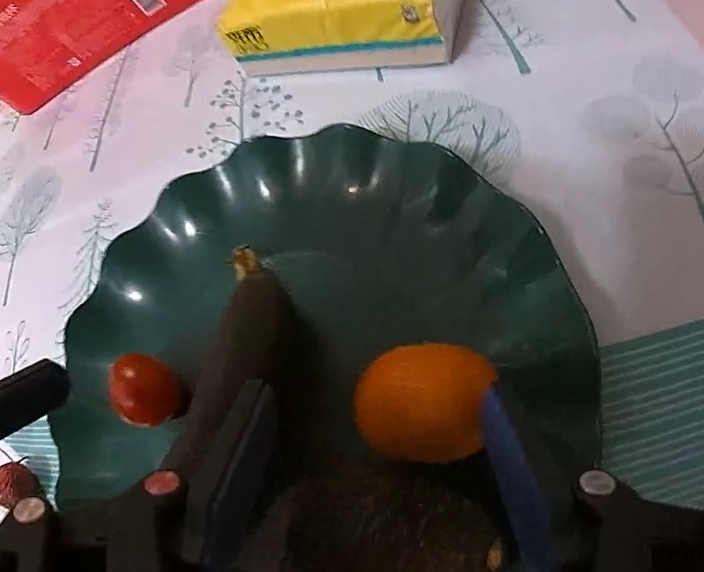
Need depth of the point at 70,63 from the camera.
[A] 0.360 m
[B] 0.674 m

A

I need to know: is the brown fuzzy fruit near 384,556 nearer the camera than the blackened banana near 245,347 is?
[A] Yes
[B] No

A

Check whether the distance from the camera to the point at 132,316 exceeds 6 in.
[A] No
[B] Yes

B

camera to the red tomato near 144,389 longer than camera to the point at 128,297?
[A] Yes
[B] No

B

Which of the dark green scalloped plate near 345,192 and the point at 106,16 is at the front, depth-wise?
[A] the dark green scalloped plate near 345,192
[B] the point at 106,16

A

